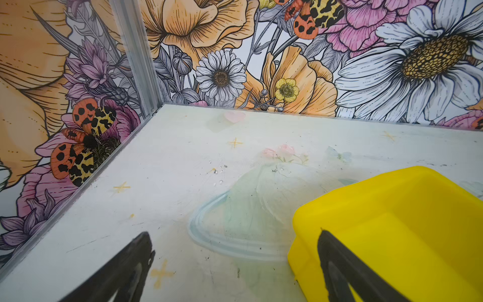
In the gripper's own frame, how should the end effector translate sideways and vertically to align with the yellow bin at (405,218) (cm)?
right 21.1 centimeters, then down 8.2 centimeters
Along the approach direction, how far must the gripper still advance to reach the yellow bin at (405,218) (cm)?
8.6 centimeters
